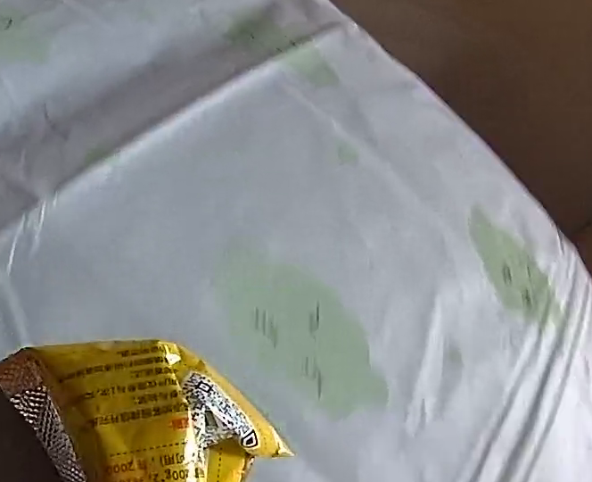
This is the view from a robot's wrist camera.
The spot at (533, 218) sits 11.6 inches from the camera.
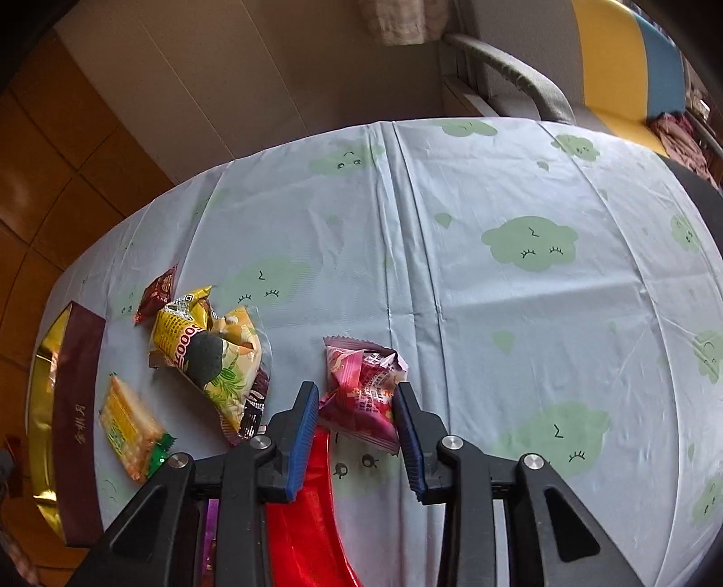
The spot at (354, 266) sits 6.6 inches from the camera.
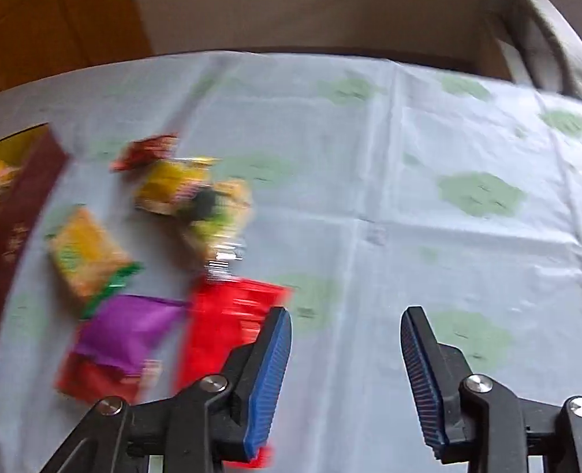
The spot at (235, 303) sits 8.4 inches from the camera.
